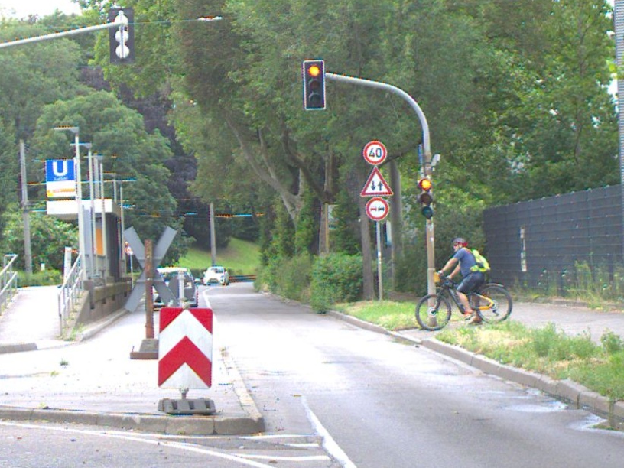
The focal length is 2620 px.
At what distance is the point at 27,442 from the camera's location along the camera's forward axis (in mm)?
22378

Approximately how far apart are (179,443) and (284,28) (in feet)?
156

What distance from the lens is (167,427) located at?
23.8 metres

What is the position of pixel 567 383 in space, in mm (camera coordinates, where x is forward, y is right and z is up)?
(31385, 3046, -1774)

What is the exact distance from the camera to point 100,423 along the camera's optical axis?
24.4 meters

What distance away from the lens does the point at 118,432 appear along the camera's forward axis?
2372cm

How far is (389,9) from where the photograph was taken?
226ft

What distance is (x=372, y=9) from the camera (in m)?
68.1

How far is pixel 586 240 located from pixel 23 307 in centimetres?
1399

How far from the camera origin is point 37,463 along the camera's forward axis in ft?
65.7

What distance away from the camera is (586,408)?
2828 cm

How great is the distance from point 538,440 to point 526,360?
1342 cm

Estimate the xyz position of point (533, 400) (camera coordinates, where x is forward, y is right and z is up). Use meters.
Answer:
(29.85, 2.51, -1.88)

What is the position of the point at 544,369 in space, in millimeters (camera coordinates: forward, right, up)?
(34824, 3086, -1789)

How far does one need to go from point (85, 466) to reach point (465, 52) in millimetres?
50298

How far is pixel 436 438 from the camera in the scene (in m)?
23.8
